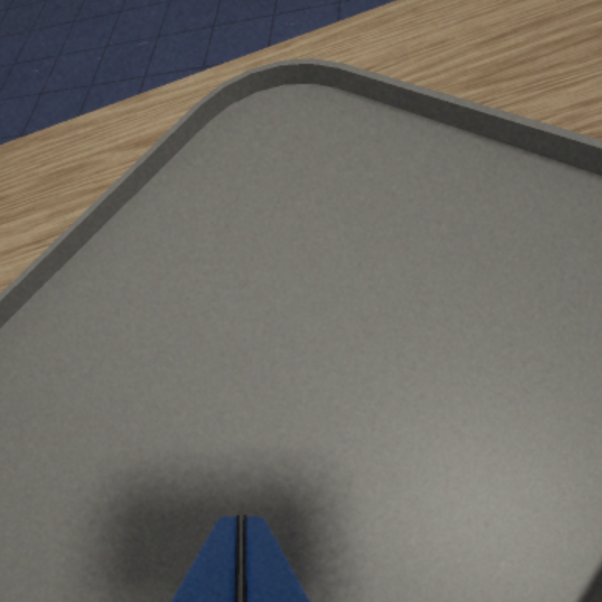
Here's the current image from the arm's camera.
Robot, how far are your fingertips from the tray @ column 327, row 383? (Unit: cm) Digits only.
5.2
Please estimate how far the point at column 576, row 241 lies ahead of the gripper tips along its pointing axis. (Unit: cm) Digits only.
3.9
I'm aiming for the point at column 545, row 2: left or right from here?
right
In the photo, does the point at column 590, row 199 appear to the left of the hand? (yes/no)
no
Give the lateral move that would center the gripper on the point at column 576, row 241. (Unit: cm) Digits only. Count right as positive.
11.2
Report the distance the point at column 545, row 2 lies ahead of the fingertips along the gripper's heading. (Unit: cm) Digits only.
11.0
